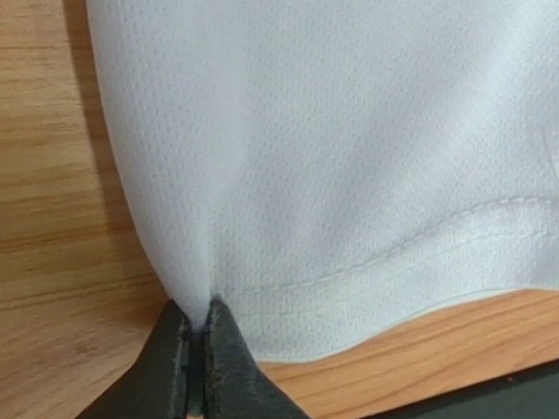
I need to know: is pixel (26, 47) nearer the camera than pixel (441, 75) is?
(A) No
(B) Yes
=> (B)
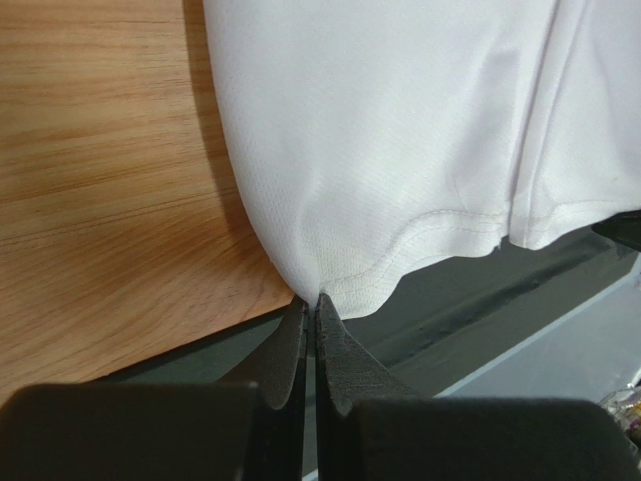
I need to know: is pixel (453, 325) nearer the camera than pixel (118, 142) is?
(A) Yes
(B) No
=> (B)
